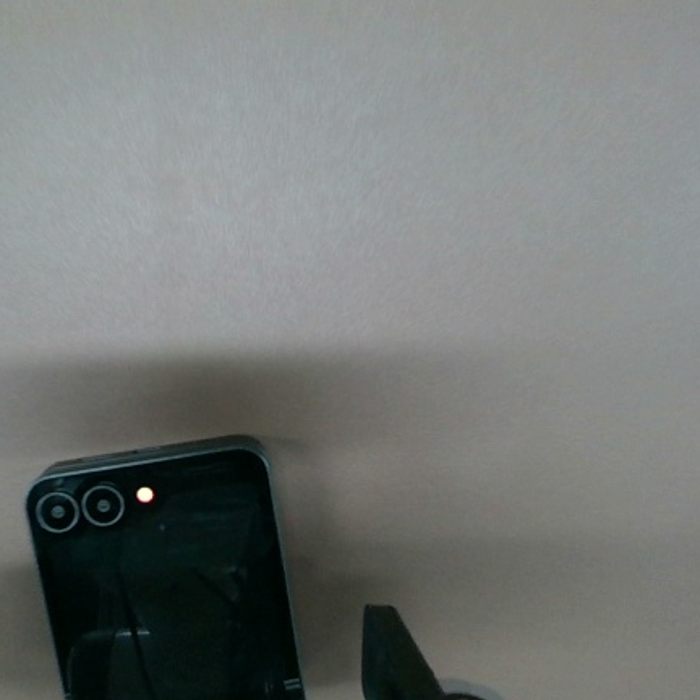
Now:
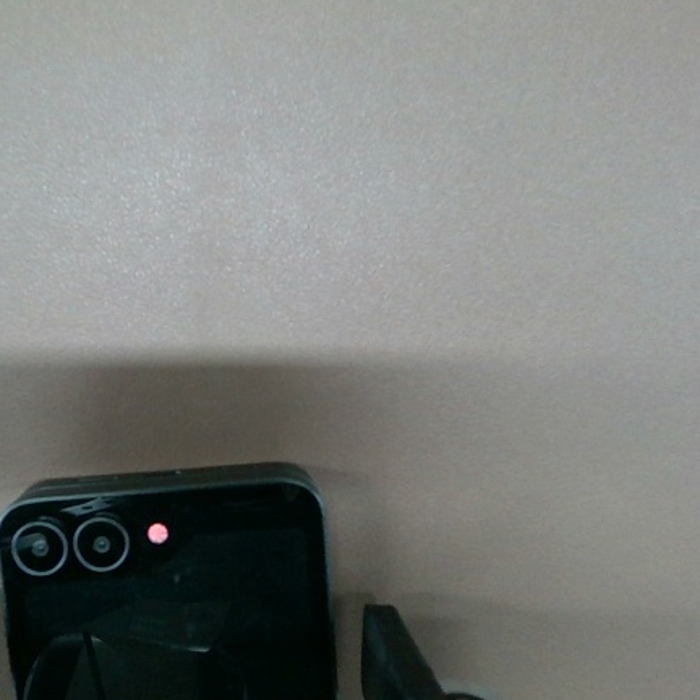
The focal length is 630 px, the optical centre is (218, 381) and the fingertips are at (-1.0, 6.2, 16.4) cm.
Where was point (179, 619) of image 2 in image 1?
[166, 558]
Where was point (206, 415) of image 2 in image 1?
[179, 401]
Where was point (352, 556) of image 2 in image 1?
[300, 504]
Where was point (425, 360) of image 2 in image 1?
[349, 348]
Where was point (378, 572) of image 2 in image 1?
[322, 515]
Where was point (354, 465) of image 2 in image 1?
[297, 433]
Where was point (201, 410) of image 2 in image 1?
[175, 398]
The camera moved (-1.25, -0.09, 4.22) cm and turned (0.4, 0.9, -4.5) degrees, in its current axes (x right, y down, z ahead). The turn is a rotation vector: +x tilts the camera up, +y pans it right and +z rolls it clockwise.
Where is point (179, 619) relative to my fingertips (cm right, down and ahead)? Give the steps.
Match in image 1: (166, 558)
Lens distortion: small
Without the rotation = (166, 558) rotated by (-0.4, -0.9, 4.5) degrees = (142, 558)
Parallax in y = 558 - 619 = -61 px
Pixels from centre = 558 - 381 = 177 px
Depth = (focal length * move down - pixels from centre * move ahead) / parallax = (630 * (-0.09) - 177 * 4.22) / (-61) = (-56.7 - 746.94) / (-61) = -803.64 / (-61) = 13.2 cm
Right of the camera = (x - centre x) * depth / focal length = (179 - 218) * 13.2 / 630 = -0.8 cm
Down from the camera = (y - centre y) * depth / focal length = (619 - 381) * 13.2 / 630 = 5.0 cm
Offset = (right, down, depth) - fingertips = (-0.8, 5.0, 13.2) - (-1.0, 6.2, 16.4) = (0.2, -1.2, -3.2) cm
If I closed now, would that point be between the fingertips? maybe
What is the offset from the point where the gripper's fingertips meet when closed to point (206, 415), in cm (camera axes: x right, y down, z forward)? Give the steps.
Match in image 1: (179, 401)
Lens distortion: small
Without the rotation = (179, 401) rotated by (-0.4, -0.9, 4.5) degrees = (167, 402)
Parallax in x = 167 - 206 = -39 px
Pixels from centre = 167 - 218 = -51 px
Depth = (focal length * move right - pixels from centre * move ahead) / parallax = (630 * (-1.25) - (-51) * 4.22) / (-39) = (-787.5 - (-215.22)) / (-39) = -572.28 / (-39) = 14.7 cm
Right of the camera = (x - centre x) * depth / focal length = (206 - 218) * 14.7 / 630 = -0.3 cm
Down from the camera = (y - centre y) * depth / focal length = (415 - 381) * 14.7 / 630 = 0.8 cm
Offset = (right, down, depth) - fingertips = (-0.3, 0.8, 14.7) - (-1.0, 6.2, 16.4) = (0.7, -5.4, -1.7) cm
If I closed now, would that point be between the fingertips? no
